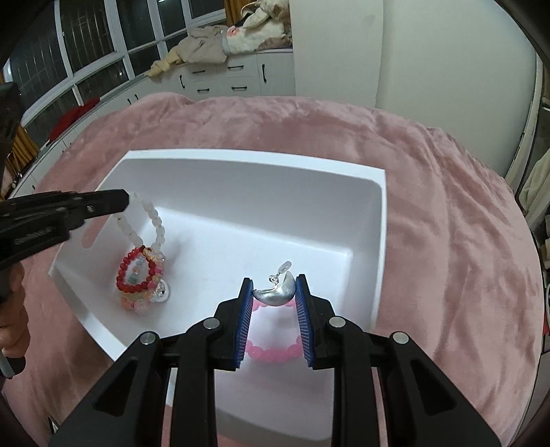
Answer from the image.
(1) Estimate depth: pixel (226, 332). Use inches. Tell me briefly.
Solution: Roughly 3 inches from the viewpoint.
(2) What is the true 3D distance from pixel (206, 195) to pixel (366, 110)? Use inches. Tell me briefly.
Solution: Estimated: 15 inches.
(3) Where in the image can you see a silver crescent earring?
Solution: (275, 292)
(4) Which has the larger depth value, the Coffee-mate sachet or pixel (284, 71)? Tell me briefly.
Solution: I don't see any Coffee-mate sachet in this image.
